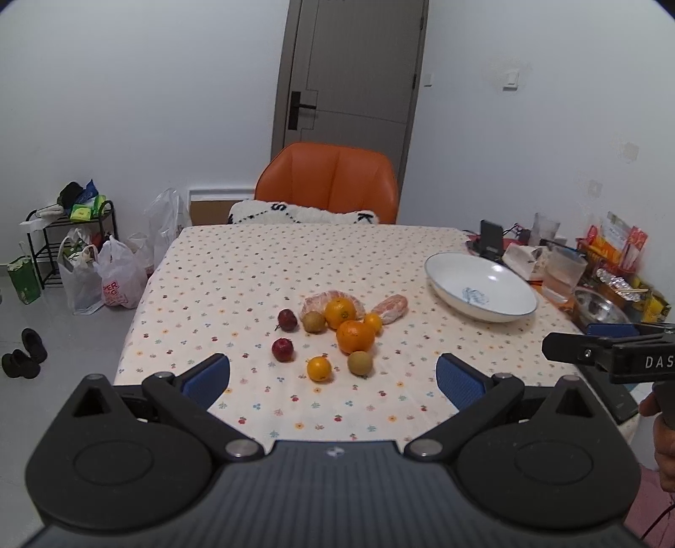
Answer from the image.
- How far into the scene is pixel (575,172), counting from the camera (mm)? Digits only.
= 821
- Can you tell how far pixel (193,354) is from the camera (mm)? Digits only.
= 319
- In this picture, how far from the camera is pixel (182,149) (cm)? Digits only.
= 155.7
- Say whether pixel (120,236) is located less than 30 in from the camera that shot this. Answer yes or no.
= no
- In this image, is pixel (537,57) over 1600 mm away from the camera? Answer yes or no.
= no
